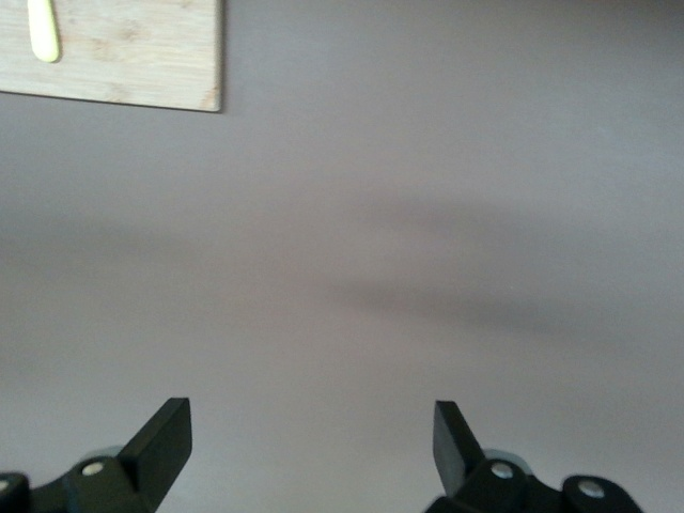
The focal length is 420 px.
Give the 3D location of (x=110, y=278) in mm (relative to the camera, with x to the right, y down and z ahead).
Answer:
(-275, 24, 483)

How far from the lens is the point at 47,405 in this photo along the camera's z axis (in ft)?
1.779

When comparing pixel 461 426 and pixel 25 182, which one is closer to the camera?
pixel 461 426

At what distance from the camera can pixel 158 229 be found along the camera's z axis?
0.464m

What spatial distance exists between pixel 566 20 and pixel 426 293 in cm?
30.5

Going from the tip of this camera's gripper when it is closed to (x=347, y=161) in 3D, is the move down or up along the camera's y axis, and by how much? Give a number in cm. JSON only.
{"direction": "up", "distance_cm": 16.1}

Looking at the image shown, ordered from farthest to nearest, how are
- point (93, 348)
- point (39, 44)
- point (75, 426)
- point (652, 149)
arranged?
point (75, 426), point (93, 348), point (652, 149), point (39, 44)

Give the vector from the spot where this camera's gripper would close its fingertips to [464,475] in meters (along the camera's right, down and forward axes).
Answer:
(0.044, 0.000, -0.051)

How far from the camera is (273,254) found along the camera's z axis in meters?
0.471

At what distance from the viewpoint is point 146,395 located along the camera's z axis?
1.750ft

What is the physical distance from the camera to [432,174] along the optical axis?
43.9 centimetres

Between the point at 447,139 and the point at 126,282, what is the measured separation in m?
0.398

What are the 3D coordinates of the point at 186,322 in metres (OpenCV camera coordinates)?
(-0.191, 0.078, 0.499)

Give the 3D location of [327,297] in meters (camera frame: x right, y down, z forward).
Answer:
(-0.020, 0.046, 0.485)

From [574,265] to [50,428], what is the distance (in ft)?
2.296

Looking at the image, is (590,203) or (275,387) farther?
(275,387)

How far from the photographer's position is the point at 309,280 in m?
0.479

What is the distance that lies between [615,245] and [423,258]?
21.4 centimetres

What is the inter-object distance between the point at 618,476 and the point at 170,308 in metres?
0.632

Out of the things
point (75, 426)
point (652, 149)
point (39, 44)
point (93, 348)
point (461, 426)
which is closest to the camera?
point (461, 426)

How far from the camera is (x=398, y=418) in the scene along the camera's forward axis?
0.537 meters

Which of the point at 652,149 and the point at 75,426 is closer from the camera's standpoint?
the point at 652,149

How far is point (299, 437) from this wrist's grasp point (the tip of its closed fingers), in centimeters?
42.8

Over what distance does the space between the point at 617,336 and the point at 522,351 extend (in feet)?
0.373

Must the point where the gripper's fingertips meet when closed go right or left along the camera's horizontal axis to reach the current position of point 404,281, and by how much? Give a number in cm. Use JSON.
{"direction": "right", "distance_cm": 8.0}

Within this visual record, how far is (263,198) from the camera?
0.451 m

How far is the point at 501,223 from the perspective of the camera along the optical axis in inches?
17.87
